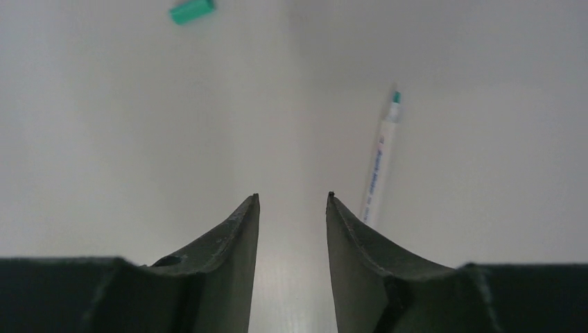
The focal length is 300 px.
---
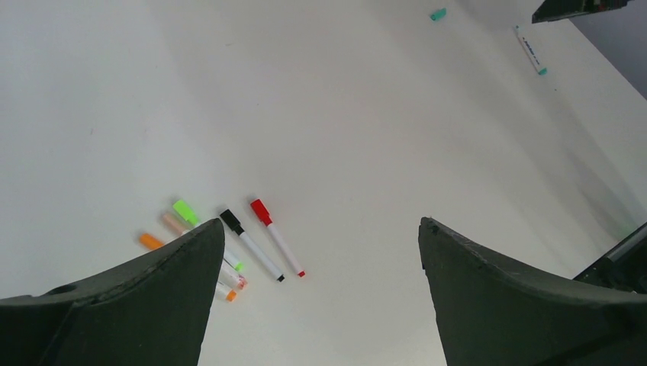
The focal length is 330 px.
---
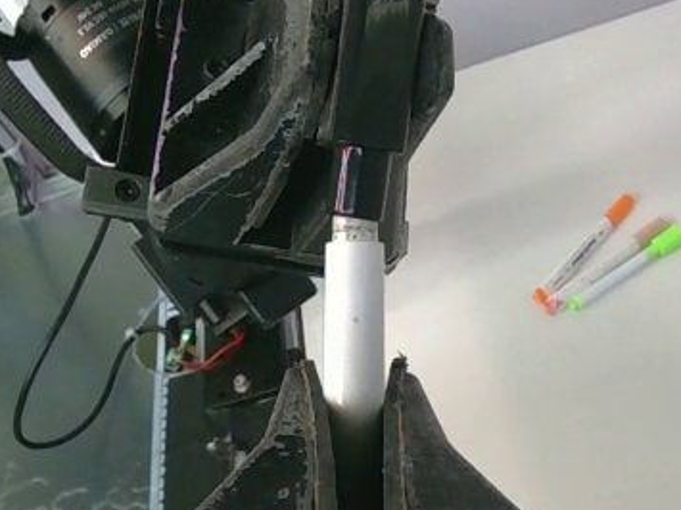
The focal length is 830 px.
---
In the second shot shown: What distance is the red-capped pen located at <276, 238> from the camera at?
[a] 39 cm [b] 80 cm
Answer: [a] 39 cm
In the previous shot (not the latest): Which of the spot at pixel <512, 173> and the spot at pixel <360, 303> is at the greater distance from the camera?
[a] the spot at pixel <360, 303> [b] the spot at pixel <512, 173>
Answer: [b] the spot at pixel <512, 173>
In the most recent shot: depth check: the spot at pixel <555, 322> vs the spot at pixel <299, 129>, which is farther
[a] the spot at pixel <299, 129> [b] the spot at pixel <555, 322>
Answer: [b] the spot at pixel <555, 322>
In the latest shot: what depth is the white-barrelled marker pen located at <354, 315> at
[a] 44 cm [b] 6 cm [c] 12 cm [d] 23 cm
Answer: [c] 12 cm
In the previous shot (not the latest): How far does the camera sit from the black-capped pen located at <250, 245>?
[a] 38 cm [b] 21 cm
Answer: [a] 38 cm
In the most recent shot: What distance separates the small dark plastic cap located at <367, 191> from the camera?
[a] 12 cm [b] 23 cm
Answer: [a] 12 cm
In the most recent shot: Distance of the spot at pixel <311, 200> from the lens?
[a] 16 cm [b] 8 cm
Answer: [a] 16 cm
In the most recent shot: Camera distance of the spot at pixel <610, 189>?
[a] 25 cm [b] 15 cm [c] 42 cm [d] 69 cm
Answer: [d] 69 cm
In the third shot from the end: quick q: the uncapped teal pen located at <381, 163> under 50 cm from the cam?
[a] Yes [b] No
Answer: [a] Yes
